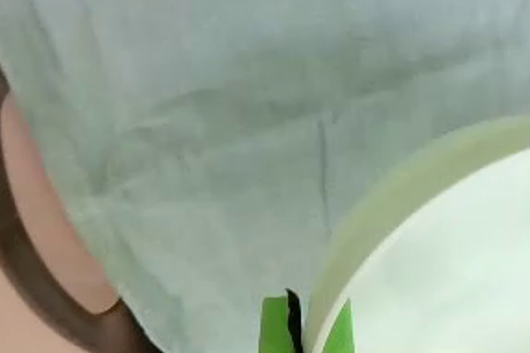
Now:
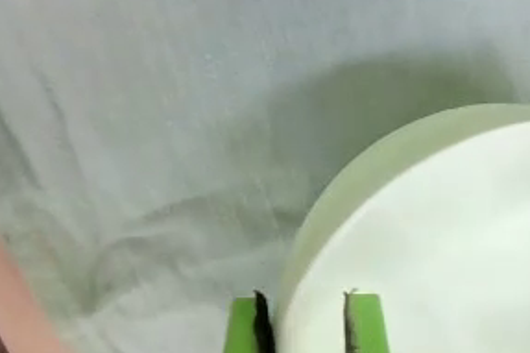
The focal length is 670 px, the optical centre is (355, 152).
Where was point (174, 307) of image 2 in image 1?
[178, 194]
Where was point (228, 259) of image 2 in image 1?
[227, 147]
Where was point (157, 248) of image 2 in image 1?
[165, 135]
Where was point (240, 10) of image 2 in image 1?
out of view
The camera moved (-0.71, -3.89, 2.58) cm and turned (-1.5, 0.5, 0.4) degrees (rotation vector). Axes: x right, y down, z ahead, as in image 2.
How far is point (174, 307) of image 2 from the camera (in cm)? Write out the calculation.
Same point in image 1: (178, 194)
Lens distortion: too large to triangulate
Depth by eye ≈ 19.7 cm
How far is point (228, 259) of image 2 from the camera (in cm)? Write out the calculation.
Same point in image 1: (227, 147)
Lens distortion: small
Corrected for the turn = (227, 147) rotated by (1.5, -0.5, -0.4) degrees = (221, 130)
Disparity in y = 130 - 259 = -129 px
Pixels from centre = 130 - 152 = -22 px
Depth = (focal length · move down - pixels from centre · move ahead) / disparity = (670 · (-3.89) - (-22) · 2.58) / (-129) = (-2606.3 - (-56.76)) / (-129) = -2549.54 / (-129) = 19.8 cm
